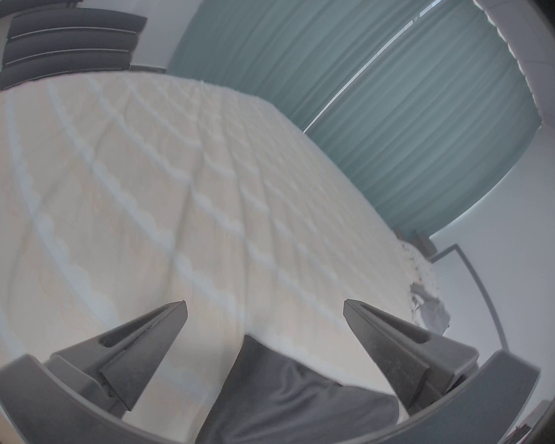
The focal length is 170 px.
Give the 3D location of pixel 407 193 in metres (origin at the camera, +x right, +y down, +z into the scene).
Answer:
(1.248, -0.266, 1.411)

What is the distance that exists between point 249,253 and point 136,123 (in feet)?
0.831

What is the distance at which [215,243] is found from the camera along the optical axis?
6.90 inches

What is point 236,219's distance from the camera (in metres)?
0.213

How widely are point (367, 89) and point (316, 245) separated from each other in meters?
1.480

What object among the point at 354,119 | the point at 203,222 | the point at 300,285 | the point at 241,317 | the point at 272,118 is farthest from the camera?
the point at 354,119

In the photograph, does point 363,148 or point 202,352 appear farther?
point 363,148

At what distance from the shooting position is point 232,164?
10.89 inches

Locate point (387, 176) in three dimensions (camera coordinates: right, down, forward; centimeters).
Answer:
(101.3, -40.7, 139.5)

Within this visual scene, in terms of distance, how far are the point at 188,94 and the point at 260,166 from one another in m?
0.285

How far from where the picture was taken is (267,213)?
26.6cm

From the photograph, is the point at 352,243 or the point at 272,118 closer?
the point at 352,243

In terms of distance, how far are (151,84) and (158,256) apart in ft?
1.293

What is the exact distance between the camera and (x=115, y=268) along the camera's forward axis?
0.096m

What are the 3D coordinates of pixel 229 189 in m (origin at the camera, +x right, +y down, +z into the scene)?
(-0.068, -0.046, 0.236)

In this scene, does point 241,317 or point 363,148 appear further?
point 363,148

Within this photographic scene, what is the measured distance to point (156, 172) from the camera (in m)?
0.168

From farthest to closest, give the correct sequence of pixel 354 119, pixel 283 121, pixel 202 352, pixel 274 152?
pixel 354 119
pixel 283 121
pixel 274 152
pixel 202 352

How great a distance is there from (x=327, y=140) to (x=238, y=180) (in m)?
1.392

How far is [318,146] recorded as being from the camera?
1436mm

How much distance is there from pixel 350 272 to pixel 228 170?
321mm

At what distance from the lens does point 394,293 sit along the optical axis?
50.1cm

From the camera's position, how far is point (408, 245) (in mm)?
1281
